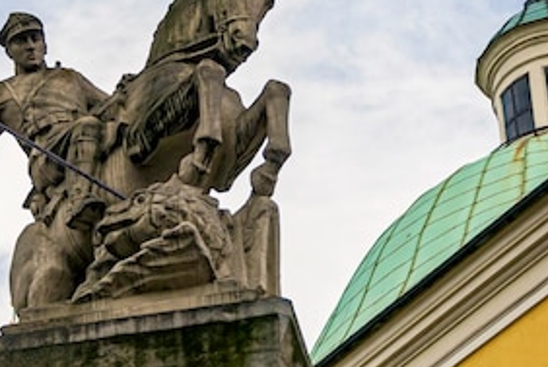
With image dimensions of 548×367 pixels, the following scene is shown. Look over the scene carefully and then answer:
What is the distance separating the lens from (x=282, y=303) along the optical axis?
5.11 m

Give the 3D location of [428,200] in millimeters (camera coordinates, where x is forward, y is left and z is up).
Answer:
(16472, -1413, -160)

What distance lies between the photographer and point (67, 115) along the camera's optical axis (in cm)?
626

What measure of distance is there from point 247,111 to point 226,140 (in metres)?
0.14

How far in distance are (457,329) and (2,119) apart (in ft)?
25.6

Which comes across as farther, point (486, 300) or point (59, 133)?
point (486, 300)

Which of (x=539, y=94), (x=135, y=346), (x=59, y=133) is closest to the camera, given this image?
(x=135, y=346)

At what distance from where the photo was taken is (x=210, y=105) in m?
5.88

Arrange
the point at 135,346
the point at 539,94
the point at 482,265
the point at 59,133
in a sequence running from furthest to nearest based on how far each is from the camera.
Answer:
the point at 539,94, the point at 482,265, the point at 59,133, the point at 135,346

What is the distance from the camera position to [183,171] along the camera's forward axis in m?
5.75

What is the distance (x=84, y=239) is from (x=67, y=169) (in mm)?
336

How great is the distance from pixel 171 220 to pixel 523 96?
13.8 meters

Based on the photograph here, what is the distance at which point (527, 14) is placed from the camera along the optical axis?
19.6 metres

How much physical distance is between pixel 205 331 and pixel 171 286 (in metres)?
0.35

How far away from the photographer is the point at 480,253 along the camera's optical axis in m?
13.4

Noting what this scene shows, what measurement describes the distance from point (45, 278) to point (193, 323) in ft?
2.49

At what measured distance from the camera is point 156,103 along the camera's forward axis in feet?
19.8

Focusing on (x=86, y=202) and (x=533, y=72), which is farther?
(x=533, y=72)

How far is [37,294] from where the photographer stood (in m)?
5.63

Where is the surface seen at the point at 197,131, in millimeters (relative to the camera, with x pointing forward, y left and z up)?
(5852, 248, 170)

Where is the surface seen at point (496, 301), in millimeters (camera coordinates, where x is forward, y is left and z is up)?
(13390, -1658, -883)

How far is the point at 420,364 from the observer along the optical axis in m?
14.0

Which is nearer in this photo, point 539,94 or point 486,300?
point 486,300
